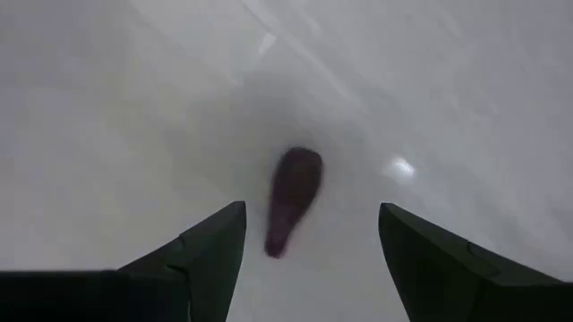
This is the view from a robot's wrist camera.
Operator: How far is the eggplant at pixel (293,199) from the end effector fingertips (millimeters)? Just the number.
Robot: 28
